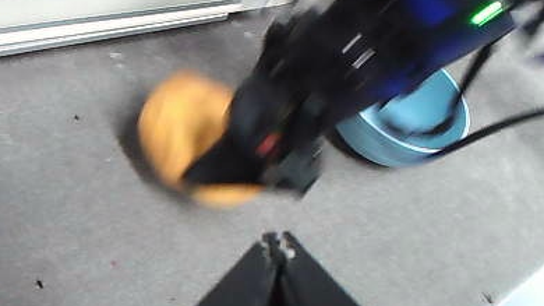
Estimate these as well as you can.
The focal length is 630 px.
Query: Find the depth of the blue bowl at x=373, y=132.
A) 470 mm
B) 217 mm
Result: A
Query: Need the left-right offset of the blue bowl wrt the fingertips.
A) 71 mm to the left
B) 71 mm to the right
Result: B
